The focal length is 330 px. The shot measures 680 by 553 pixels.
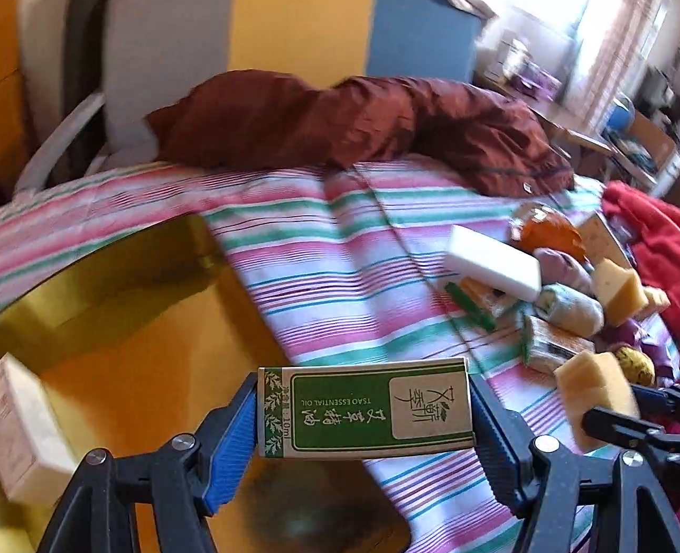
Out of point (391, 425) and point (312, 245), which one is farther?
point (312, 245)

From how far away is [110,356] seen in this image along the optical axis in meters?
0.207

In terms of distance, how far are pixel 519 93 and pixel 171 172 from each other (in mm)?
1231

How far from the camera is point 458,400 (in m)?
0.090

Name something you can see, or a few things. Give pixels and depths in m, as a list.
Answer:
- striped bedcover [350,259]: 0.311 m
- green box [366,407]: 0.094 m
- gold tray [106,291]: 0.233 m

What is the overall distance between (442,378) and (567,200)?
0.572 meters

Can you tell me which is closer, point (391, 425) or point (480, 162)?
point (391, 425)

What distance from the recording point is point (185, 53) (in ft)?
2.082

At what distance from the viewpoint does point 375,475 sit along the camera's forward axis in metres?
0.180

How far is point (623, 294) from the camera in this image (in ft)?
0.831

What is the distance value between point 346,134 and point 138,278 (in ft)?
0.862

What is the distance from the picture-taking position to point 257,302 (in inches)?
10.04

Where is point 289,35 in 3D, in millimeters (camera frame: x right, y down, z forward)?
(-145, -638, 680)

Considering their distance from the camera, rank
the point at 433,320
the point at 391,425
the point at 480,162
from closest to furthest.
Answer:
the point at 391,425
the point at 433,320
the point at 480,162

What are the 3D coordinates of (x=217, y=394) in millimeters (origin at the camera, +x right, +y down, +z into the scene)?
(-87, 81, 206)

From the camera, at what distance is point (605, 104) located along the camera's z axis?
1030 mm

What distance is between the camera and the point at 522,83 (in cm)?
98.4

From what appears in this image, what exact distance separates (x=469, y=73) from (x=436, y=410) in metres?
1.129
